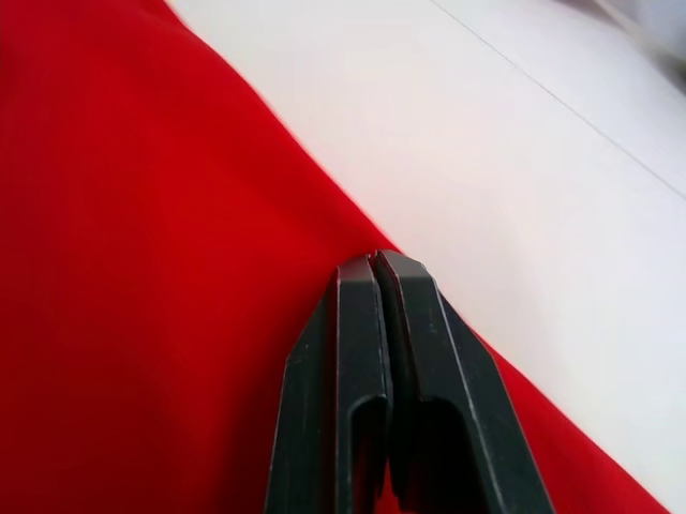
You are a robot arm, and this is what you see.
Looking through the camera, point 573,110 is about 26.2 cm away.
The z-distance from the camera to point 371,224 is 10.8 cm.
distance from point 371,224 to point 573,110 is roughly 22.3 cm
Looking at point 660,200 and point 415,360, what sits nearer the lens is point 415,360.
